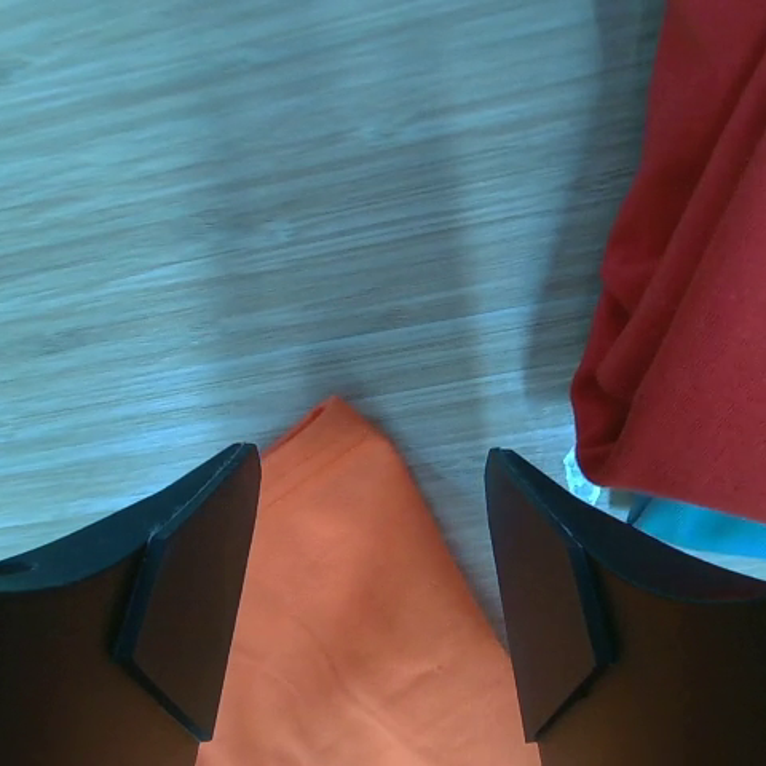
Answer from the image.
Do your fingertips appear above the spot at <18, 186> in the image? no
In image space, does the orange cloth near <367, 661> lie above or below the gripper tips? below
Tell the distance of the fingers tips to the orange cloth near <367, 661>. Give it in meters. about 0.086 m
